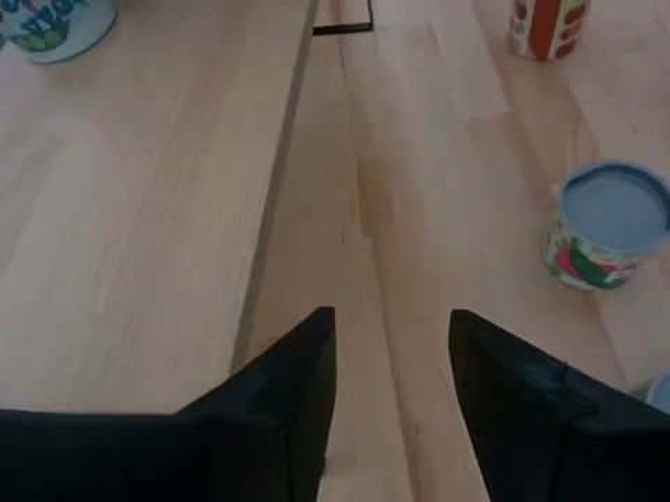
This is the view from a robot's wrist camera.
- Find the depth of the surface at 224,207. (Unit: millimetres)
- Roughly 195 mm
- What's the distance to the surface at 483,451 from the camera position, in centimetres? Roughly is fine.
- Roughly 9 cm
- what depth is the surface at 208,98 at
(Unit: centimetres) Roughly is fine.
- Roughly 23 cm
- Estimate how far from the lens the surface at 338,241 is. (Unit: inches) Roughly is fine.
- Roughly 14 in
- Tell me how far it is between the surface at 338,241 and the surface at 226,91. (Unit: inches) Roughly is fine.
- Roughly 6 in
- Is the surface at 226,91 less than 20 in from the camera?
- Yes
